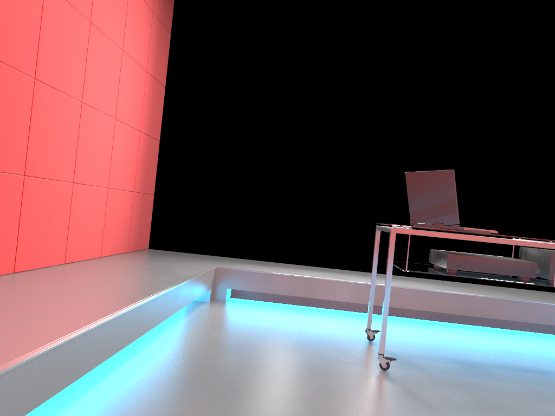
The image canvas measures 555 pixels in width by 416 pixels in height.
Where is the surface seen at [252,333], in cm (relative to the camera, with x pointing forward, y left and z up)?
(270, 14, -71)

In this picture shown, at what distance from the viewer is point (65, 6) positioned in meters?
2.68

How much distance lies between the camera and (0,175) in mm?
2269

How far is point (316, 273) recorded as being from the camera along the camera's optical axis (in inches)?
149

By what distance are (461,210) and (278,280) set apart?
1826 mm

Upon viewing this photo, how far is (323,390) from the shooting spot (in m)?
1.92

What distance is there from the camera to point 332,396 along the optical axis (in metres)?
1.86

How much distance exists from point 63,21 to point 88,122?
63 cm

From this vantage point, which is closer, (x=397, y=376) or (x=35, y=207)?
(x=397, y=376)

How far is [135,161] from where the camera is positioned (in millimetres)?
3905

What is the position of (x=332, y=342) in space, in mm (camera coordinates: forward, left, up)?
(2700, -309, -753)

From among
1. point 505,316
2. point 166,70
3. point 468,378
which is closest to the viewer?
point 468,378

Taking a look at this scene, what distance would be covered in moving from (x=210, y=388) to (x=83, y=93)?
2030mm

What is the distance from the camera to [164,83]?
4.42 meters

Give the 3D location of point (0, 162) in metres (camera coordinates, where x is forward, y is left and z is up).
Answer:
(2.26, 1.30, 0.22)

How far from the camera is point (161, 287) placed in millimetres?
2456

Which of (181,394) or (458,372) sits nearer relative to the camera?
(181,394)

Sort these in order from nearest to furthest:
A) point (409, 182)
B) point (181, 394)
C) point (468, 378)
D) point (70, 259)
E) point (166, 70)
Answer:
point (181, 394)
point (468, 378)
point (409, 182)
point (70, 259)
point (166, 70)

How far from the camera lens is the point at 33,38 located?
242 cm

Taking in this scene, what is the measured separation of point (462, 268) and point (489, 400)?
63 centimetres

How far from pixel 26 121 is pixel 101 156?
2.86 ft

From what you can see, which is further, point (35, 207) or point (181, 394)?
point (35, 207)

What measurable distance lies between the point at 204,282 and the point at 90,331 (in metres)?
1.67
